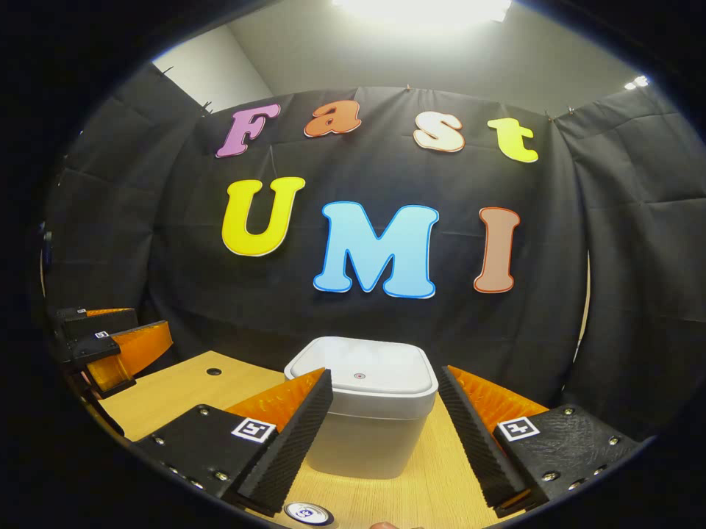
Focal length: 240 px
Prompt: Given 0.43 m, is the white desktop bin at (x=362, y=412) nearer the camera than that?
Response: yes

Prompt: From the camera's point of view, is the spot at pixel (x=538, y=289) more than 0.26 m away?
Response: yes

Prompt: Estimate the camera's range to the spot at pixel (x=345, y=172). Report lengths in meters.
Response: 0.690

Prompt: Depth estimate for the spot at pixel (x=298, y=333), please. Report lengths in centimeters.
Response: 69.9

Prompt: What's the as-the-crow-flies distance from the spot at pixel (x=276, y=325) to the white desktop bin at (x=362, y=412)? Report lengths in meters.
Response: 0.551

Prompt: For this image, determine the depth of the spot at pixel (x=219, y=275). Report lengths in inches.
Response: 29.1

